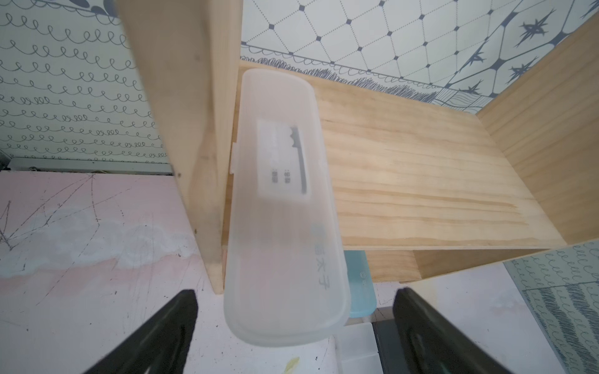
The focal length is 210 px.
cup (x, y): Can't see any cup.
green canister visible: No.
shelf (x, y): <421, 168>
